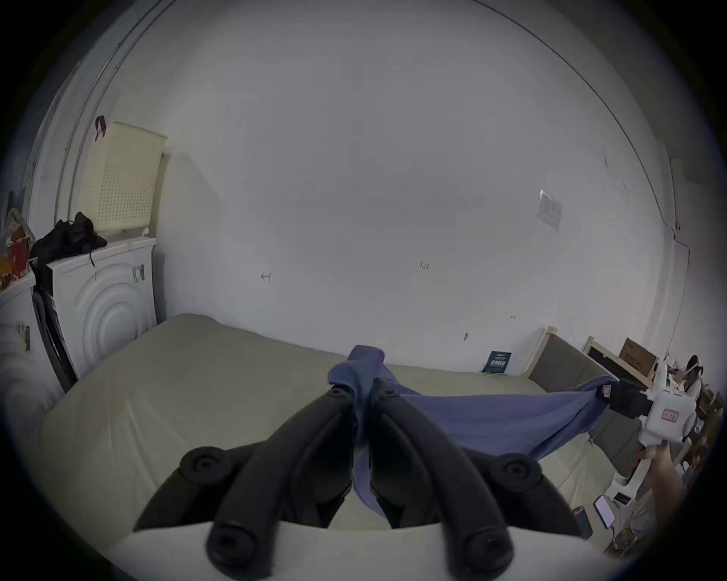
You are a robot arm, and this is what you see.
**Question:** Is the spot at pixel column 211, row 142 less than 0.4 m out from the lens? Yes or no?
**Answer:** no

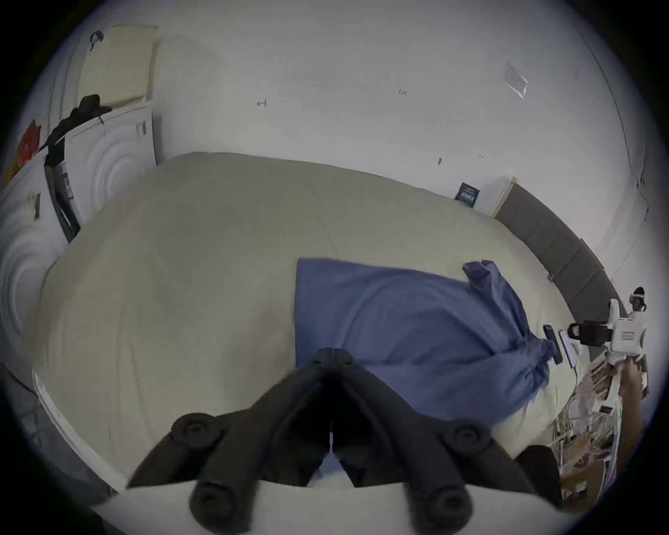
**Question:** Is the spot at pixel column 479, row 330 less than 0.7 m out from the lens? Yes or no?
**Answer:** yes

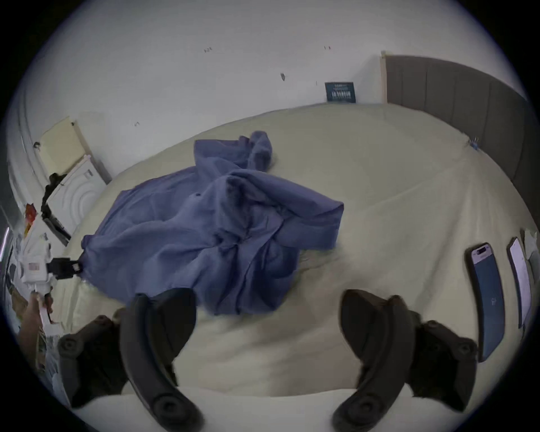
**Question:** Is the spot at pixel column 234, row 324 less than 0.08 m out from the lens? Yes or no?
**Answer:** no

